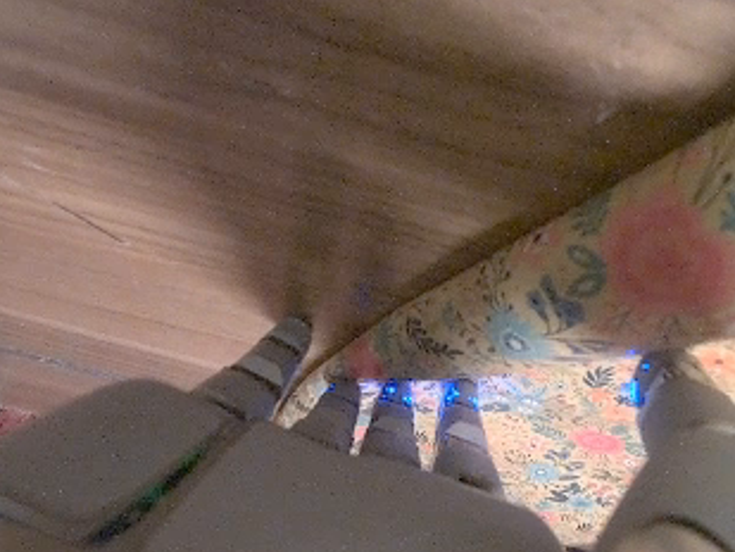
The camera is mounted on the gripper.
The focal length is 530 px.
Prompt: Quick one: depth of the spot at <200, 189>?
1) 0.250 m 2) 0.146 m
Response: 2

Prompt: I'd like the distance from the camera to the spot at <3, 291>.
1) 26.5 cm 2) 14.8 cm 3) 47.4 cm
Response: 1

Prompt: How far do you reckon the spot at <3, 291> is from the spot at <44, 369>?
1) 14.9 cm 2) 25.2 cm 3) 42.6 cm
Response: 1

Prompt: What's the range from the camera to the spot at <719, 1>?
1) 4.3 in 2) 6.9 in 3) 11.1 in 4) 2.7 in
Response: 4

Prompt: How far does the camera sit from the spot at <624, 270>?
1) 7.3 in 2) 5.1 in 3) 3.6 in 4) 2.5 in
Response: 3

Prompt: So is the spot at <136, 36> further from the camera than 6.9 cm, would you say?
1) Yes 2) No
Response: 1

